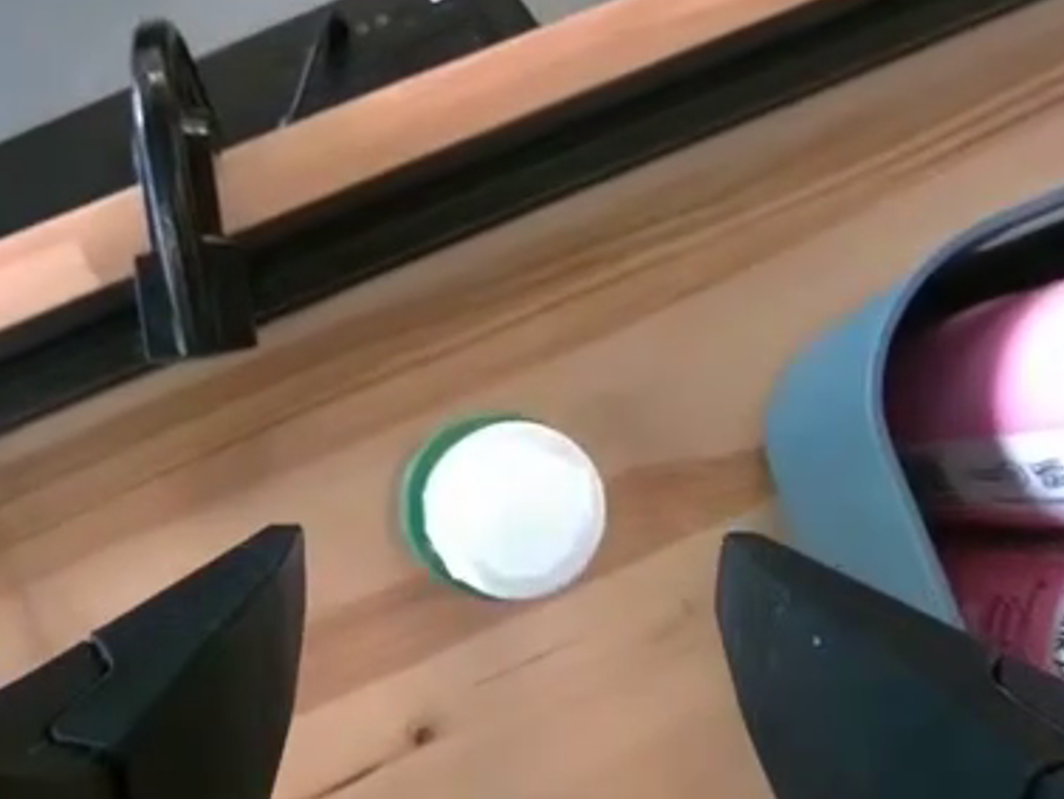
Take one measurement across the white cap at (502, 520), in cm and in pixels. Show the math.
True span ≈ 2.7 cm
Edges: (502, 416), (502, 599)
Span in the image = 599 - 416 = 183 px
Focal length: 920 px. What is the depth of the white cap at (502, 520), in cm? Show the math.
Depth = focal length × true span / span in the image = 920 × 2.7 / 183 = 13.6 cm
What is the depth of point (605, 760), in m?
0.234
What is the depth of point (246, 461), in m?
0.232
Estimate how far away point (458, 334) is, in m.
0.237
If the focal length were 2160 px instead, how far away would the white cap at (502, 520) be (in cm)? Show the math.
Depth = focal length × true span / span in the image = 2160 × 2.7 / 183 = 31.9 cm
